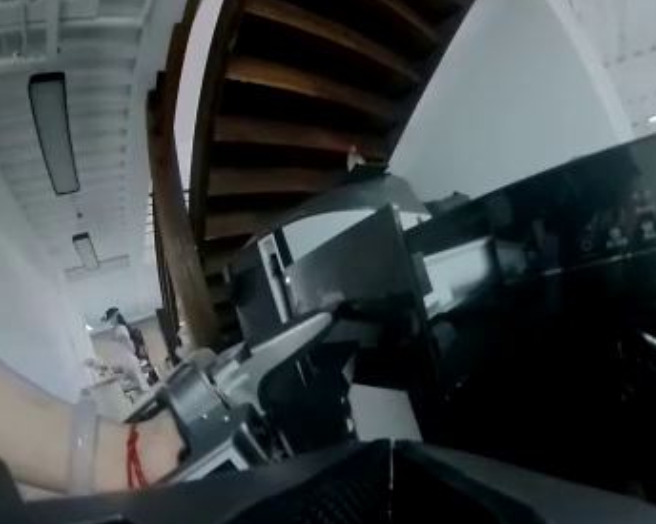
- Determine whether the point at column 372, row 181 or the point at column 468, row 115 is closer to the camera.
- the point at column 372, row 181
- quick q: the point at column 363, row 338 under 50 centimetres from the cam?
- yes
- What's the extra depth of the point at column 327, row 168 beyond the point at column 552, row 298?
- 175 centimetres
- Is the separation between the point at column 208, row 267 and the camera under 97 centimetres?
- no
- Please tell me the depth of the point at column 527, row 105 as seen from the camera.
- 134 centimetres
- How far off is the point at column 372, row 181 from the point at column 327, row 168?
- 127 centimetres
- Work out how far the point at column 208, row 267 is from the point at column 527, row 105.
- 214 centimetres
